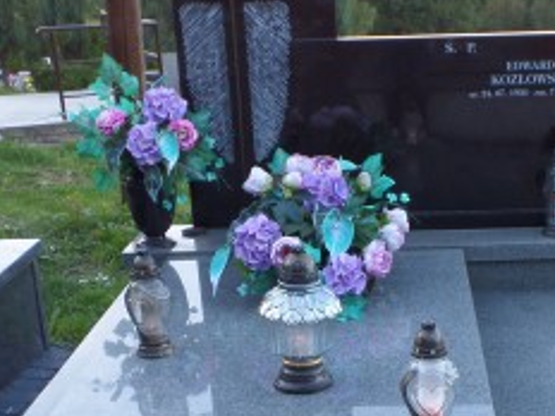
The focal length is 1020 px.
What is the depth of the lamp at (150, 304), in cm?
277.4
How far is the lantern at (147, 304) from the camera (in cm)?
277.4
